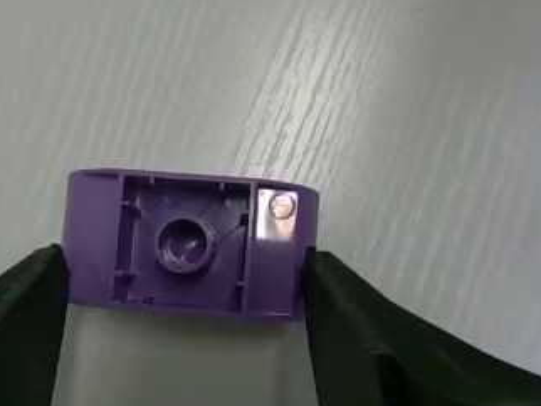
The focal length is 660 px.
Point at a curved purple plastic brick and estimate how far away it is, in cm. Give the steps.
Pixel: (153, 240)
Endpoints: (65, 233), (304, 253)
Size in the image = √((304 - 65)² + (253 - 233)²) = 240 px
Real size ≈ 5.4 cm
Depth = focal length × real size / size in the image = 660 × 5.4 / 240 = 14.9 cm
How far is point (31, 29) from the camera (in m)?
0.18
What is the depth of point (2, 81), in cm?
17.5
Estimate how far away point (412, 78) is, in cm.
17.0
